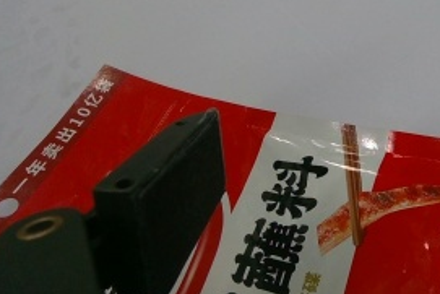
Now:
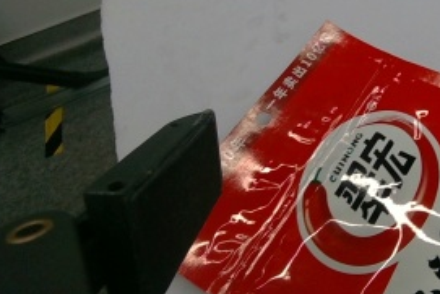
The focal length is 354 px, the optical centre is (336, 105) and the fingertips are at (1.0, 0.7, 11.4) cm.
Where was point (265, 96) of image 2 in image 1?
[13, 176]
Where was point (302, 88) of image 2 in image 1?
[68, 155]
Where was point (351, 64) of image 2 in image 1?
[133, 112]
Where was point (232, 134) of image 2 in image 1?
out of view
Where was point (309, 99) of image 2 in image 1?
[76, 168]
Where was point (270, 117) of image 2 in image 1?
[17, 203]
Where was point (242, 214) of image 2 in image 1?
out of view
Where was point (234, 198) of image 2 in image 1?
out of view
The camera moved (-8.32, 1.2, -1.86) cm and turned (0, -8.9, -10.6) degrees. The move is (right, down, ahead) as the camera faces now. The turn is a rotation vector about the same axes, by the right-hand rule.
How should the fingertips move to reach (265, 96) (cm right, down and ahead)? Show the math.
In image 1: (13, 176)
Lens distortion: small
With the camera's turn undone = (13, 176) rotated by (0, 8.9, 10.6) degrees = (95, 119)
Shift in x = 95 − 265 = -170 px
Pixels from centre = 95 − 336 = -241 px
Depth = (focal length × move right − pixels from centre × move ahead) ÷ shift = (354 × (-8.32) − (-241) × (-1.86)) ÷ (-170) = (-2945.28 − 448.26) ÷ (-170) = -3393.54 ÷ (-170) = 20.0 cm
Right of the camera = (x − centre x) × depth ÷ focal length = (265 − 336) × 20.0 ÷ 354 = -4.0 cm
Down from the camera = (y − centre y) × depth ÷ focal length = (96 − 105) × 20.0 ÷ 354 = -0.5 cm
From the fingertips = (right, down, depth) − fingertips = (-4.0, -0.5, 20.0) − (1.0, 0.7, 11.4) = (-5.0, -1.2, 8.6) cm
Between the fingers? no
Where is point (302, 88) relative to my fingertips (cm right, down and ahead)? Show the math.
In image 1: (68, 155)
Lens distortion: small
With the camera's turn undone = (68, 155) rotated by (0, 8.9, 10.6) degrees = (142, 110)
Shift in x = 142 − 302 = -160 px
Pixels from centre = 142 − 336 = -194 px
Depth = (focal length × move right − pixels from centre × move ahead) ÷ shift = (354 × (-8.32) − (-194) × (-1.86)) ÷ (-160) = (-2945.28 − 360.84) ÷ (-160) = -3306.12 ÷ (-160) = 20.7 cm
Right of the camera = (x − centre x) × depth ÷ focal length = (302 − 336) × 20.7 ÷ 354 = -2.0 cm
Down from the camera = (y − centre y) × depth ÷ focal length = (88 − 105) × 20.7 ÷ 354 = -1.0 cm
From the fingertips = (right, down, depth) − fingertips = (-2.0, -1.0, 20.7) − (1.0, 0.7, 11.4) = (-3.0, -1.7, 9.3) cm
Between the fingers? no
